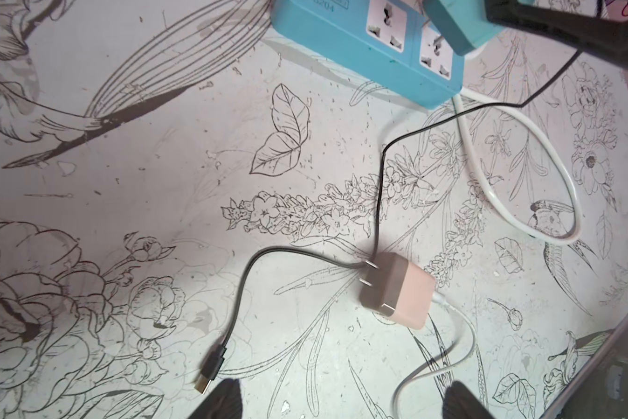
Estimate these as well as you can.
Query: If pixels are streamed from the bottom row upward, does the free plug at pixel (209,367) arrive before the pink charger at pixel (395,290)?
Result: Yes
Query: In the camera's view, which direction should the gripper travel to reach the free plug at pixel (209,367), right or left?
Result: Left
Query: With a dark bar growing down from the image's top, would the free plug at pixel (209,367) stay uncovered longer than the pink charger at pixel (395,290)?
Result: Yes
Query: If this photo were printed on thin paper and viewed through the back against a light, would the pink charger at pixel (395,290) appear to the left or right of the free plug at pixel (209,367)?
Result: Left
